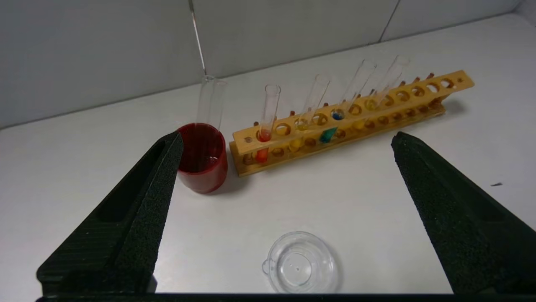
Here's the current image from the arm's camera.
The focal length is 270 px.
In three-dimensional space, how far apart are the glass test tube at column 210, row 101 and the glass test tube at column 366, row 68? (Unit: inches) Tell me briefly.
Estimated: 13 in.
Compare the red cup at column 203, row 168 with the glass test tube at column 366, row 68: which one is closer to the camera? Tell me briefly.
The red cup, it seems.
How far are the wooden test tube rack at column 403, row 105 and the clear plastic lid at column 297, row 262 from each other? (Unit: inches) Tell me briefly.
It comes to 12 in.
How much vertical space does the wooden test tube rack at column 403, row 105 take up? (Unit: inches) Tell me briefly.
It's 4 in tall.
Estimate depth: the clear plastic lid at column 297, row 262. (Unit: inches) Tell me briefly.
Estimated at 15 in.
